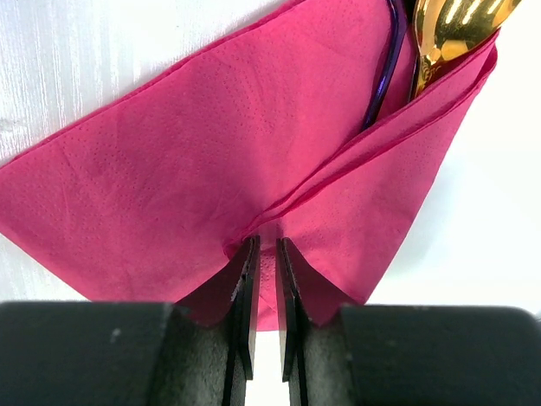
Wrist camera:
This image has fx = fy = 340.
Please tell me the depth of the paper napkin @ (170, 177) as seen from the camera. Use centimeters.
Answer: 12.0 centimeters.
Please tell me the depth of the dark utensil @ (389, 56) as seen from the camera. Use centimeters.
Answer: 13.1 centimeters.
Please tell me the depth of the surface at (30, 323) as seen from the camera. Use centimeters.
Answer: 3.3 centimeters.
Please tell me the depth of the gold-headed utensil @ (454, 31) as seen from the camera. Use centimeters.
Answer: 12.5 centimeters.
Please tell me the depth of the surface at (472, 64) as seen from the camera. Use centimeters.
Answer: 13.3 centimeters.
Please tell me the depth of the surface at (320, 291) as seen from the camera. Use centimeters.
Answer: 8.8 centimeters.
